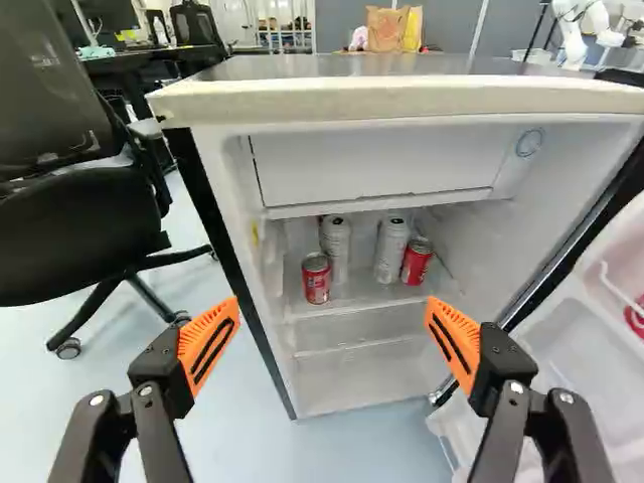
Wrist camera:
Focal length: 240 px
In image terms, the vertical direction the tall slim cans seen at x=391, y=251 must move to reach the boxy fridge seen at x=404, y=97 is up.
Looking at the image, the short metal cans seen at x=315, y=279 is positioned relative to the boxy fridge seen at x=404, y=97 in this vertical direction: down.
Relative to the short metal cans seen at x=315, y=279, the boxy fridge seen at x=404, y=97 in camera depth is closer.
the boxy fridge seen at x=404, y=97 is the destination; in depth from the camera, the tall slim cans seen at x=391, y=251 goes closer
